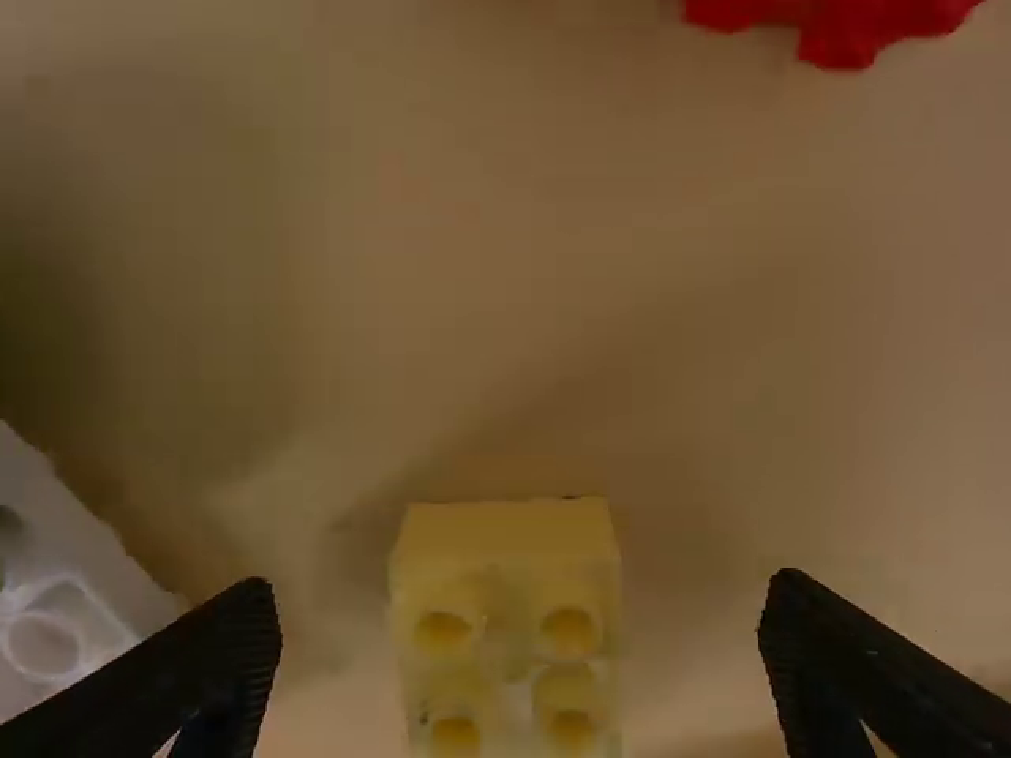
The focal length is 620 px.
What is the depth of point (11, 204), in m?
0.093
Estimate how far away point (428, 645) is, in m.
0.086
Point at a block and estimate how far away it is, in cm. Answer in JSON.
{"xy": [503, 588], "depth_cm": 8.5}
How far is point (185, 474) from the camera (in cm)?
10.3
